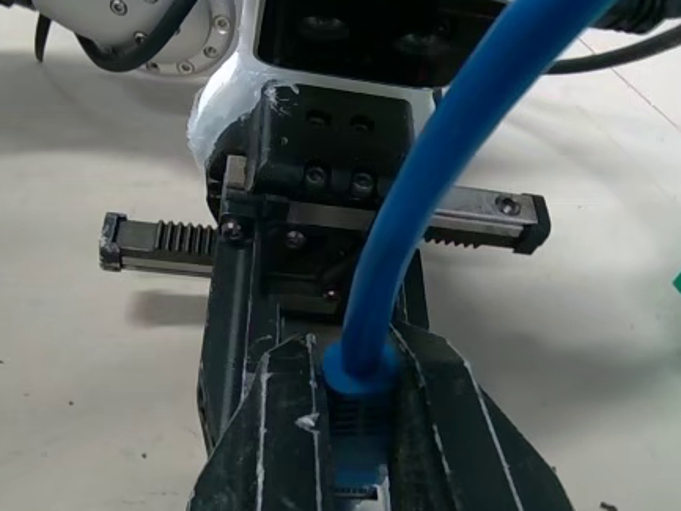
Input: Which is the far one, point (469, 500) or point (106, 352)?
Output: Point (106, 352) lies farther out.
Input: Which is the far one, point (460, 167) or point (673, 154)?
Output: Point (673, 154) lies farther out.
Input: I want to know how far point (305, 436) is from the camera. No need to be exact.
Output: 67 millimeters, roughly.
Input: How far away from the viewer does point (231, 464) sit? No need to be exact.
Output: Roughly 65 millimeters from the viewpoint.
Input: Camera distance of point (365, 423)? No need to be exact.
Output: 81 millimeters from the camera.
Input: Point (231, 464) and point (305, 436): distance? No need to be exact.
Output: My estimate is 8 millimeters.
